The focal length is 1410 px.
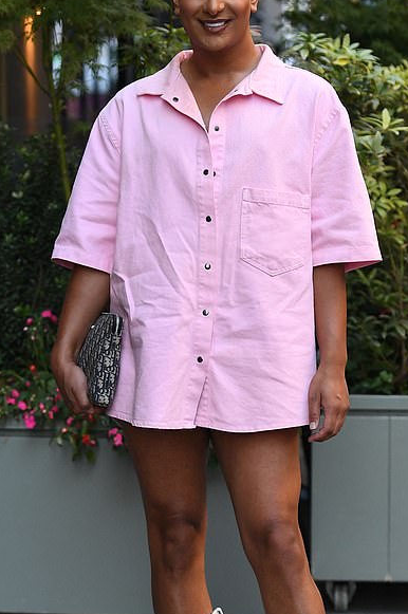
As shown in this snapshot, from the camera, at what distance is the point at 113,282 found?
10.2 ft

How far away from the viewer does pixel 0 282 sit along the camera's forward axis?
15.4 ft

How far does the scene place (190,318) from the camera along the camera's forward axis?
298 centimetres

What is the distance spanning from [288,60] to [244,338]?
2550 mm

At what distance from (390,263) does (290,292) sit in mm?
1853

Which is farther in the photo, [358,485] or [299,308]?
[358,485]

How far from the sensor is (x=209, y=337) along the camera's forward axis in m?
2.98

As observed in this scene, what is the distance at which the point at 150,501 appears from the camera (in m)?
3.10

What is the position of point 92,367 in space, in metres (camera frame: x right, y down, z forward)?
(-0.24, 0.13, 3.05)

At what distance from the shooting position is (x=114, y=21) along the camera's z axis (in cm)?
450

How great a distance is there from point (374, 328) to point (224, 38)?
6.53 feet

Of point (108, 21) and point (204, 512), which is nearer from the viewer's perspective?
point (204, 512)

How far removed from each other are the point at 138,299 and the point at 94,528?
5.08 ft

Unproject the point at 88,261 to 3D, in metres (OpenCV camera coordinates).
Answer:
(-0.26, -0.10, 3.12)

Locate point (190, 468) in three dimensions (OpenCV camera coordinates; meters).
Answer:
(-0.03, 0.35, 3.07)

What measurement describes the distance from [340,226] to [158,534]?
789 mm

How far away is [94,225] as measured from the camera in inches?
123

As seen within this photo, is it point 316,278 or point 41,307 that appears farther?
point 41,307

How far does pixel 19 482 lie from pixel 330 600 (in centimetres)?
122

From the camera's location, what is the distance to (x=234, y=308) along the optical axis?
296 centimetres

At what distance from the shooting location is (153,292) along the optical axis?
118 inches
